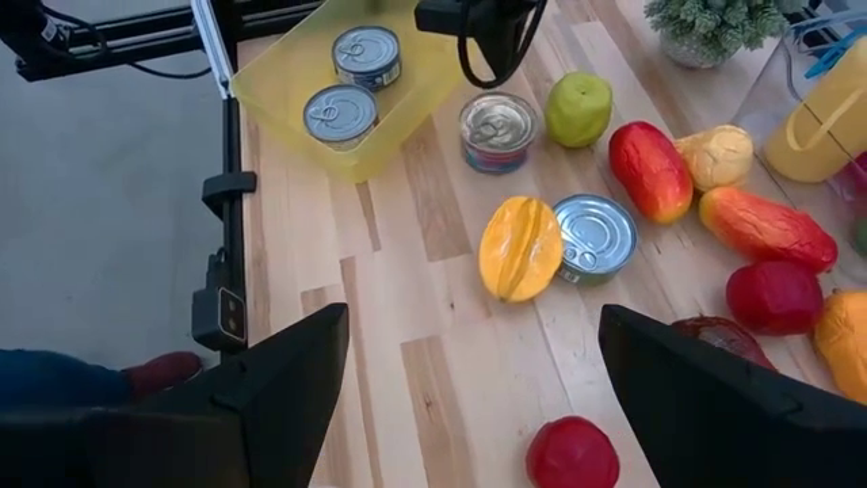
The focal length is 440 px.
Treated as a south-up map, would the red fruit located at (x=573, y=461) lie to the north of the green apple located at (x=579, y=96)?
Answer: Yes.
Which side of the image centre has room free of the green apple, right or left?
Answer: Left.
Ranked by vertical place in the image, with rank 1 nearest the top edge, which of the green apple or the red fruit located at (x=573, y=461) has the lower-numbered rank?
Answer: The green apple.
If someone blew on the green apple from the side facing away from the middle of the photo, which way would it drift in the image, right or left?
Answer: Left.
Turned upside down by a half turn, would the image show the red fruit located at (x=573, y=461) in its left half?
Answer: Yes.
